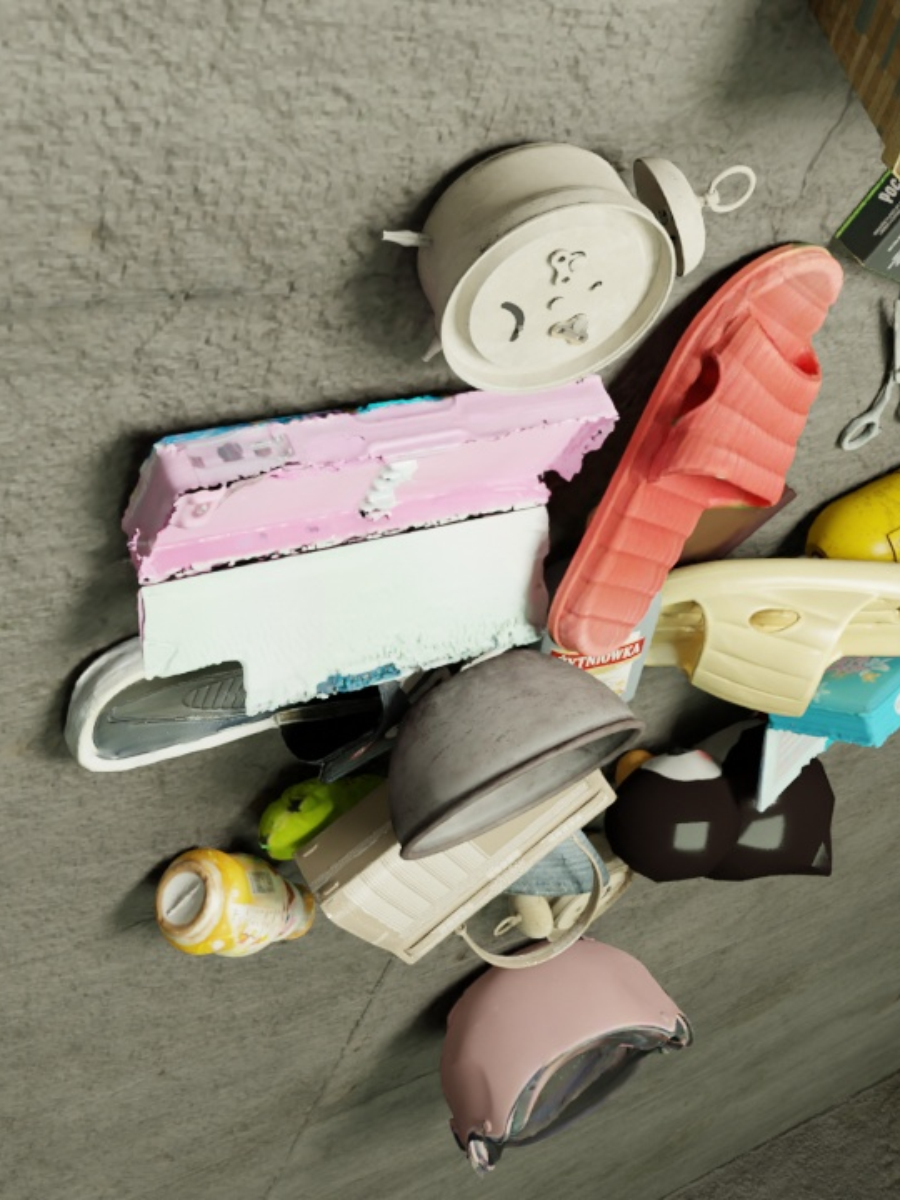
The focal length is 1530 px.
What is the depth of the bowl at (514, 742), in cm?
80.8
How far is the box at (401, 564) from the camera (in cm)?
72.5
